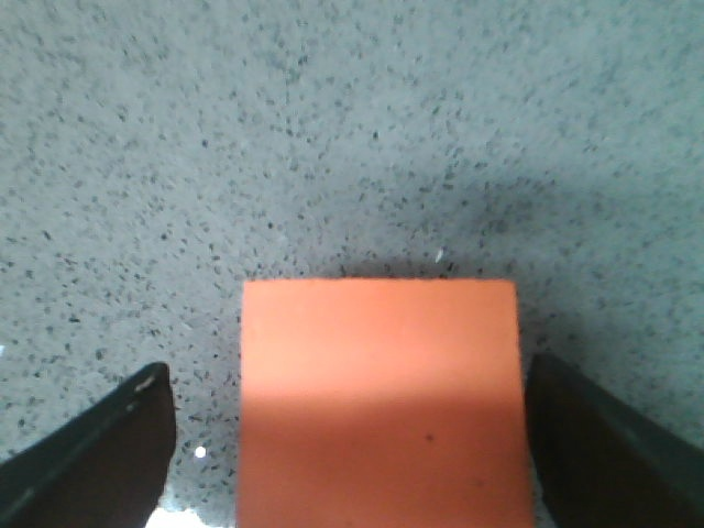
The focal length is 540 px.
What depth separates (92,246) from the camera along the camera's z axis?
0.594 ft

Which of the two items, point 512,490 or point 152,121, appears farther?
point 152,121

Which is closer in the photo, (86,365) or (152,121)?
(86,365)

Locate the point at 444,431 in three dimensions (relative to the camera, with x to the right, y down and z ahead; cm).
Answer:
(2.0, 3.7, 11.2)

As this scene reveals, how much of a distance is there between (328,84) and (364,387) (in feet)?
0.406

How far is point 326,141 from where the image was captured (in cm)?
19.3

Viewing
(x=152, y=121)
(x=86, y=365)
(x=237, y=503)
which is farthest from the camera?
(x=152, y=121)

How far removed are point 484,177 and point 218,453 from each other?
126mm

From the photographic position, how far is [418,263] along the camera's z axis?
18.2 cm

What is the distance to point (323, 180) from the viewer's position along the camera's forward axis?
7.44 inches

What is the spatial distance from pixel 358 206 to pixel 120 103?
0.303ft

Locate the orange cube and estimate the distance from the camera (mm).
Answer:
[380,397], 113 mm

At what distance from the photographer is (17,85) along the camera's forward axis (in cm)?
19.5

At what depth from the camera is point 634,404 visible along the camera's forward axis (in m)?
0.173

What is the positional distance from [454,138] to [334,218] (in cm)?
5.2

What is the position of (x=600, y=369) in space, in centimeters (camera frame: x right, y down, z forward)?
(8.1, 3.8, 17.6)

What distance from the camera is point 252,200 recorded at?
0.186 metres

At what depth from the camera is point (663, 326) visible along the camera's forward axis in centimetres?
17.9
